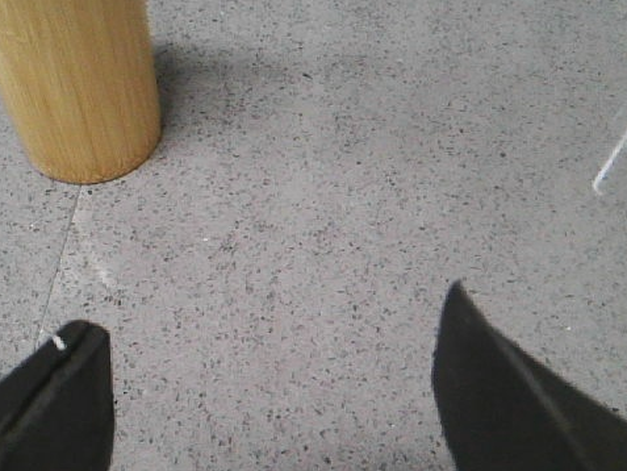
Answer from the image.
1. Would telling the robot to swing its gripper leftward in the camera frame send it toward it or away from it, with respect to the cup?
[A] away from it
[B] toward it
B
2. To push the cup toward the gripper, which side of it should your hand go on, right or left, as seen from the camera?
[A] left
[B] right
A
